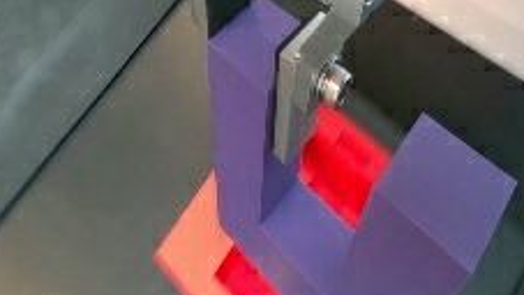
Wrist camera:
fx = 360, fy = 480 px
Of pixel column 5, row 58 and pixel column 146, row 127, pixel column 5, row 58 is higher.
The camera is 43.5 cm above the table.
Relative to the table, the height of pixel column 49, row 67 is 4.8 cm.
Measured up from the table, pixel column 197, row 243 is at 5.3 cm.
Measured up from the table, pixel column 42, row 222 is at 0.0 cm.
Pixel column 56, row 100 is 2.9 cm above the table.
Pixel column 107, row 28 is 3.4 cm above the table.
